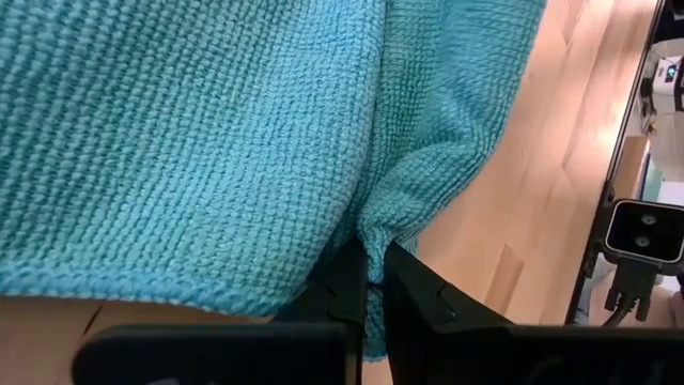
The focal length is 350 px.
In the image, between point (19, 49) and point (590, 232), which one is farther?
point (590, 232)

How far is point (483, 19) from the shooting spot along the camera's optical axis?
11.3 centimetres

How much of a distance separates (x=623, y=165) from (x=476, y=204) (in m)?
0.25

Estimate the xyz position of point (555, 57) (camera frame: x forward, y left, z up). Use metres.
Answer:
(0.212, -0.130, 0.086)

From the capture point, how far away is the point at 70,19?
6.4cm

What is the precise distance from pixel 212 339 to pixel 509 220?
0.19 meters

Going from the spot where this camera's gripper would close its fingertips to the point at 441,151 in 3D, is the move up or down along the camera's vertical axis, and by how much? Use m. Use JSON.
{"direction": "up", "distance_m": 0.033}

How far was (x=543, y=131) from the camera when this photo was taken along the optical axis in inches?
8.40

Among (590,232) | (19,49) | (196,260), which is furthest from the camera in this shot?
(590,232)

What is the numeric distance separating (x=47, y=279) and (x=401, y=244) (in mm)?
87

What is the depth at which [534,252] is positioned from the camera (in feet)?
0.75

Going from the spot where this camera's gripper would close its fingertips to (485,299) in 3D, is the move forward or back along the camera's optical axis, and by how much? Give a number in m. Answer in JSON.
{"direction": "forward", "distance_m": 0.080}

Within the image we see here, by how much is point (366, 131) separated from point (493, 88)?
0.147ft

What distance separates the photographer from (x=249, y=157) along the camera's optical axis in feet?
0.29

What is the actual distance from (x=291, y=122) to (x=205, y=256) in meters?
0.04

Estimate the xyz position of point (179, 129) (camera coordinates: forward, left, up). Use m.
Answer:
(0.081, 0.039, 0.016)

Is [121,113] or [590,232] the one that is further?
[590,232]

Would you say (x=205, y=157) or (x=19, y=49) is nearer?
(x=19, y=49)

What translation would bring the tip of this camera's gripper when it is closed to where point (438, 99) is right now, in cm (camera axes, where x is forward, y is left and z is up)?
(0.7, -2.2, 5.1)

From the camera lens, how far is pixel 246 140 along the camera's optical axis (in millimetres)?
89

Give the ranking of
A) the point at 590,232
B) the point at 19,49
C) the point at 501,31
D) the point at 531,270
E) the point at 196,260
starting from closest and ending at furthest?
the point at 19,49, the point at 196,260, the point at 501,31, the point at 531,270, the point at 590,232

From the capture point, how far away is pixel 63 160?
0.222ft

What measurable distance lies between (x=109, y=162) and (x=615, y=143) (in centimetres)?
39.1

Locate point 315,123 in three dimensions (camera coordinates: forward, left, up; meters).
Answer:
(0.095, 0.008, 0.020)

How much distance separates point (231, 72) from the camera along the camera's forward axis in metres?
0.09

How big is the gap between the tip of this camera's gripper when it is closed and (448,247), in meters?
0.06

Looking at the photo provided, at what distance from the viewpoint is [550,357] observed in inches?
1.43
